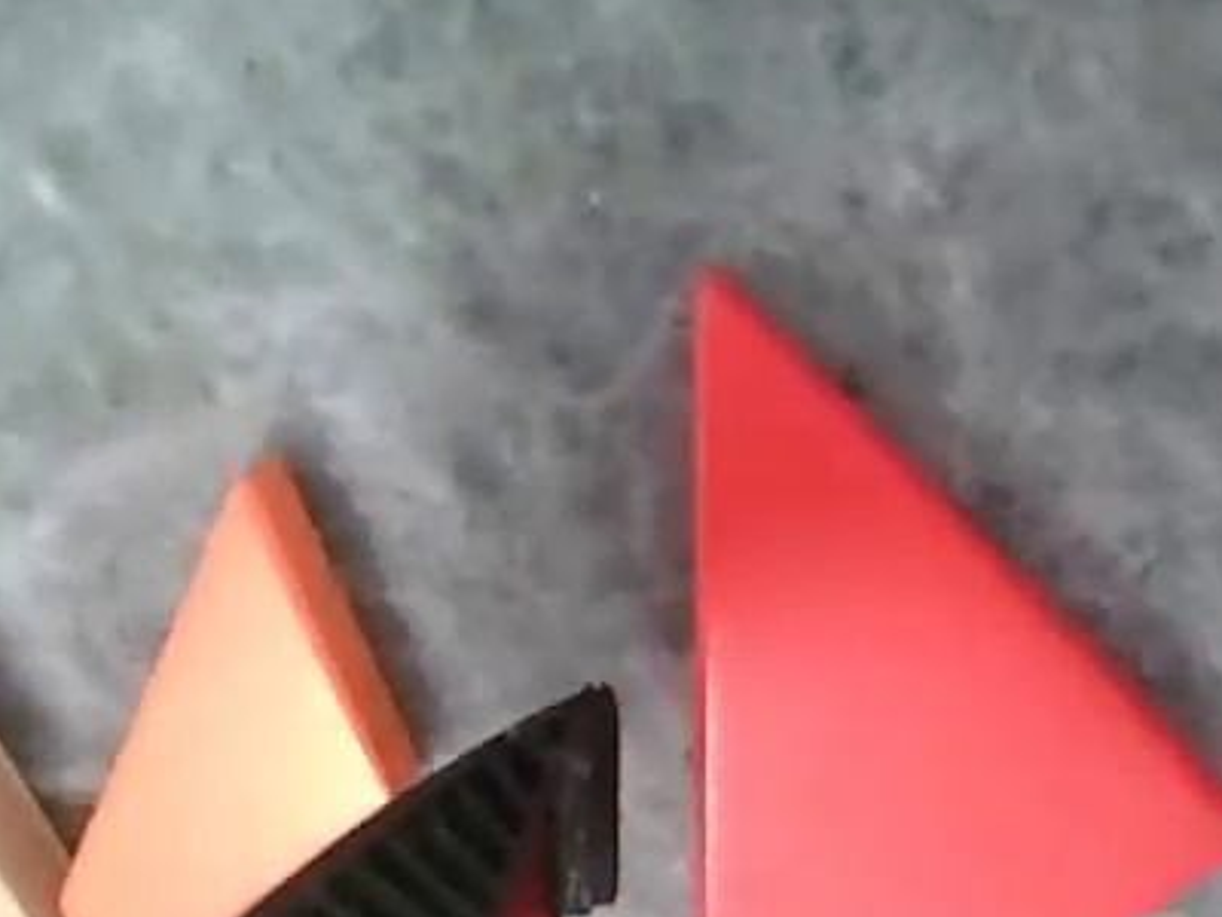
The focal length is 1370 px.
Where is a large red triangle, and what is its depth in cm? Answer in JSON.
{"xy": [893, 756], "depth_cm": 11.8}
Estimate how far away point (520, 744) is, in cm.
11.4
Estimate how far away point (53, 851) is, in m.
0.134
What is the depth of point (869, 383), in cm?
11.6
